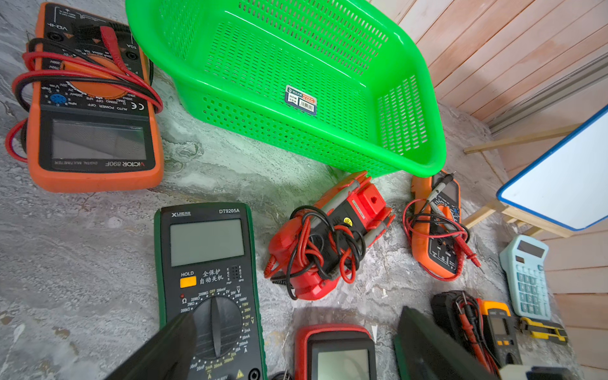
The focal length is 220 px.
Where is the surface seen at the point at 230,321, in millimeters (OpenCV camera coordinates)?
(-63, 105, 181)

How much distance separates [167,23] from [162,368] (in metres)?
0.264

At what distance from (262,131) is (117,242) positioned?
0.172m

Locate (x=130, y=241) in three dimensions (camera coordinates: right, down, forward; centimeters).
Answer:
(-15.8, 4.3, 19.0)

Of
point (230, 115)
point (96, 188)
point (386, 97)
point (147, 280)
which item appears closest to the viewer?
point (96, 188)

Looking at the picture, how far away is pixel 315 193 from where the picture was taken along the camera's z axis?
0.988 feet

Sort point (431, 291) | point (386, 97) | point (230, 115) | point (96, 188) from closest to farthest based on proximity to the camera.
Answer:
point (96, 188) < point (230, 115) < point (431, 291) < point (386, 97)

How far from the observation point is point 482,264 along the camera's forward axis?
1.382 ft

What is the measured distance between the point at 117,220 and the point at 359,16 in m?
0.406

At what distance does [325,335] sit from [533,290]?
481 millimetres

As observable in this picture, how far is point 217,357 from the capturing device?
0.168 m

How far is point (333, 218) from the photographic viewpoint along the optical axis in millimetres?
238

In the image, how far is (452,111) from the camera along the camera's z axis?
60.2 cm

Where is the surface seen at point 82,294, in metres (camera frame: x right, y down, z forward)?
(-0.176, 0.078, 0.165)

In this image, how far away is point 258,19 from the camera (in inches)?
13.55

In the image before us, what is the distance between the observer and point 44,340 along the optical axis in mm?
148

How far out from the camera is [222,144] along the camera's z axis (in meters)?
0.264

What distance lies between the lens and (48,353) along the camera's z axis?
14.6 centimetres

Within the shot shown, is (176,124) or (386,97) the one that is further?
(386,97)

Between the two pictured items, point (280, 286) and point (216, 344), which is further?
point (280, 286)

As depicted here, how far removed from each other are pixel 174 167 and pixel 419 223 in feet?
1.115

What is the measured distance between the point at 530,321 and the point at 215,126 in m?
0.609
